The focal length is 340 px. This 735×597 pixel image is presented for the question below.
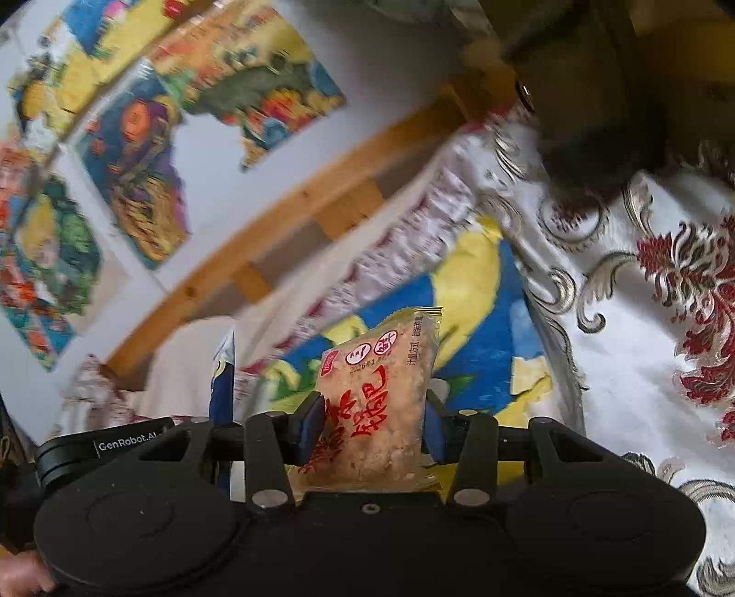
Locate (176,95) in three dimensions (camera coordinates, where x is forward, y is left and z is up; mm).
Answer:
(479, 378, 427)

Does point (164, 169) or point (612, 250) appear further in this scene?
point (164, 169)

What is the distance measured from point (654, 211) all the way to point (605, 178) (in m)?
0.05

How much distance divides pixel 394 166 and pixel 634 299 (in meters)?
0.46

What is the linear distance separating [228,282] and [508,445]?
59.9cm

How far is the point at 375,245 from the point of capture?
47.5cm

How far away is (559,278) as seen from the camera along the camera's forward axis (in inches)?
10.04

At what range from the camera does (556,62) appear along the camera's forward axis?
6.35 inches

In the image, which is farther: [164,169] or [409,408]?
[164,169]

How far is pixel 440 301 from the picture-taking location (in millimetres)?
346

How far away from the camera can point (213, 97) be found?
49.8 centimetres

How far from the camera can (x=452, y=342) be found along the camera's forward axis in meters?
0.30

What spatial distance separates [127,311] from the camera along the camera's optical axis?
0.64 m

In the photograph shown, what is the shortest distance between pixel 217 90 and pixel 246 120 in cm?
9.2

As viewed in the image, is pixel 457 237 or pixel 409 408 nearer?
pixel 409 408

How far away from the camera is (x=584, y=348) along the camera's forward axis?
21.0 centimetres

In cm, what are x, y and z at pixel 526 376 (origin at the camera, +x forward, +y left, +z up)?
(20.7, -10.1, -3.9)
